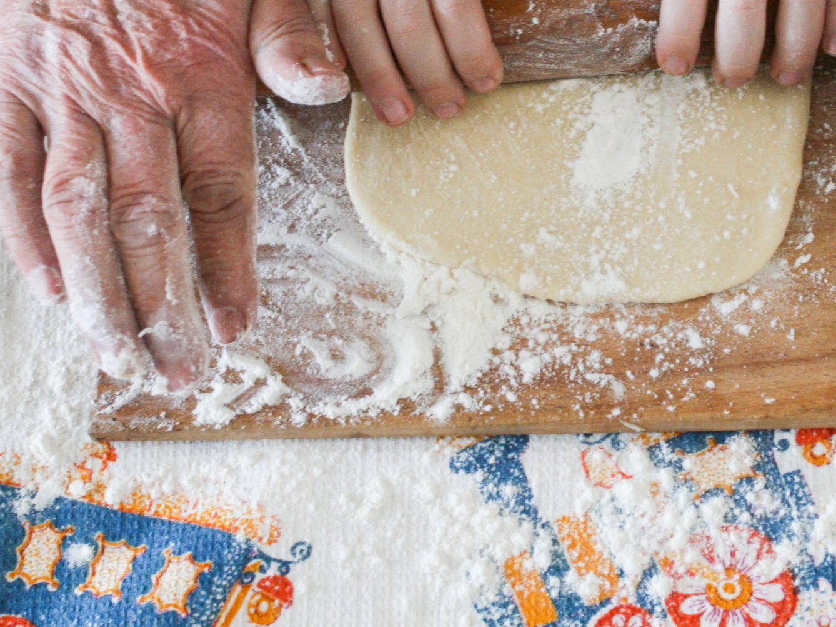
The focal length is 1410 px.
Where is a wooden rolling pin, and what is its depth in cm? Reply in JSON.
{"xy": [608, 22], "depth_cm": 54.4}
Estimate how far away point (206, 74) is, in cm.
50.1
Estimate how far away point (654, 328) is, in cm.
55.3
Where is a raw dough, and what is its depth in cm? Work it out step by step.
Location: (587, 164)
Opposite edges: (344, 157), (798, 167)
Span in the image = sqrt((798 - 344)^2 + (167 - 157)^2) = 454 px
Real span: about 18.0 cm
Distance from the camera = focal length * real span / span in the image = 1410 * 18.0 / 454 = 55.9 cm
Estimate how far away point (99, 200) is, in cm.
48.1
